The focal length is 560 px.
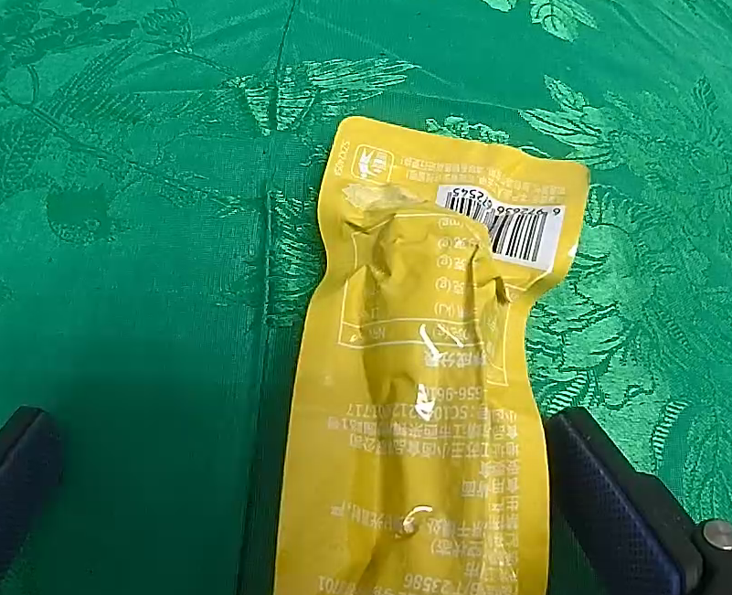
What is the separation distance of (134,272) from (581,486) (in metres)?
0.110

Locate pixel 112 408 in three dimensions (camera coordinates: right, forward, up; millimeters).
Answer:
(-54, 111, -25)

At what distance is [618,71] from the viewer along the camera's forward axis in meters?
0.196

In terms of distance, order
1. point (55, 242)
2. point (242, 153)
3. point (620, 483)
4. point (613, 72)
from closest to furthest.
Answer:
point (620, 483) < point (55, 242) < point (242, 153) < point (613, 72)

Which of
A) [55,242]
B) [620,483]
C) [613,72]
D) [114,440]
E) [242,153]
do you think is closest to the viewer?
[620,483]

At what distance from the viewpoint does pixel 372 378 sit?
10.5 cm

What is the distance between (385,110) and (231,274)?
0.243 feet

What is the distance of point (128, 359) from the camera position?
4.62 inches

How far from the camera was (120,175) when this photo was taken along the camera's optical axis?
0.475 ft

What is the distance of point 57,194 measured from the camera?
0.457 ft

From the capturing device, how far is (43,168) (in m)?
0.144

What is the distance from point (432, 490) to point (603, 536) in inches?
1.26

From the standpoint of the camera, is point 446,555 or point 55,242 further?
point 55,242

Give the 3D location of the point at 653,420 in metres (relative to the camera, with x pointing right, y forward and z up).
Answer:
(0.070, 0.121, -0.030)

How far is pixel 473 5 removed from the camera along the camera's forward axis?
0.210 m

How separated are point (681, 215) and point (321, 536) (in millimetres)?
142

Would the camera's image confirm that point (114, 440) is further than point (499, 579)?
Yes

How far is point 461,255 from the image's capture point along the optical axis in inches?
4.71

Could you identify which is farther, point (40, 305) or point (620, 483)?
point (40, 305)

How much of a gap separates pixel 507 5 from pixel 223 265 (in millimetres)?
172

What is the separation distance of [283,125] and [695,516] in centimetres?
15.4

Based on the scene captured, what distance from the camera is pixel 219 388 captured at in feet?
0.382

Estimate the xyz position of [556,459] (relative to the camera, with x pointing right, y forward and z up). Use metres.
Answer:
(0.039, 0.107, -0.033)
